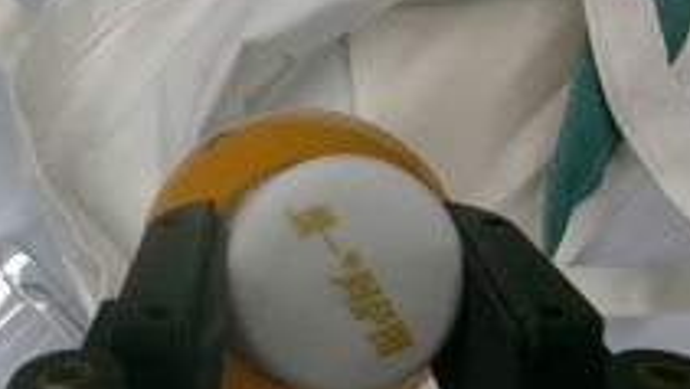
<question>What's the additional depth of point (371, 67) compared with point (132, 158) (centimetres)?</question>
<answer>7.8</answer>
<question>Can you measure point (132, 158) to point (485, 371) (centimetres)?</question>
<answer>20.8</answer>
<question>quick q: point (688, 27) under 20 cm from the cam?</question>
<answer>No</answer>
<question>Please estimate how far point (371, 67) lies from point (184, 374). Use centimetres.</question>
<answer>28.5</answer>
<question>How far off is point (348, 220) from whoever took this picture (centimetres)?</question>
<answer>9.2</answer>
